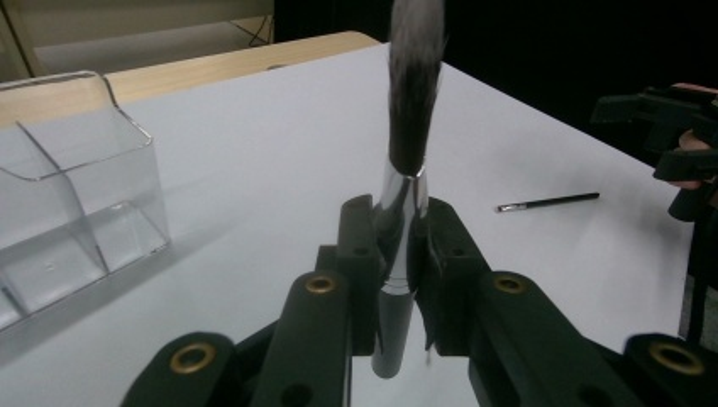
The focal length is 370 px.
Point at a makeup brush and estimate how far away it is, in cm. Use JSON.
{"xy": [410, 83], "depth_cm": 6.3}
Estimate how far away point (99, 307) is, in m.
0.213
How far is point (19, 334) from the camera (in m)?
0.194
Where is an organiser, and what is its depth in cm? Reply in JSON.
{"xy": [83, 219], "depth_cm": 19.1}
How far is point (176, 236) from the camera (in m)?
0.260
